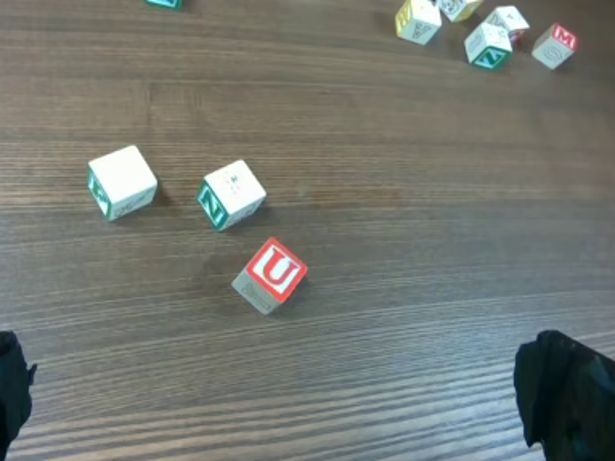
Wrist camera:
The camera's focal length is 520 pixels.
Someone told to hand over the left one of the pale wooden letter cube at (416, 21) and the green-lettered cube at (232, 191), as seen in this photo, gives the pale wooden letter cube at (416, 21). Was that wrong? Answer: Yes
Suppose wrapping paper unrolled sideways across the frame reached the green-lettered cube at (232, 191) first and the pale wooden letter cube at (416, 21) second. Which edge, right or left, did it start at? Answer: Left
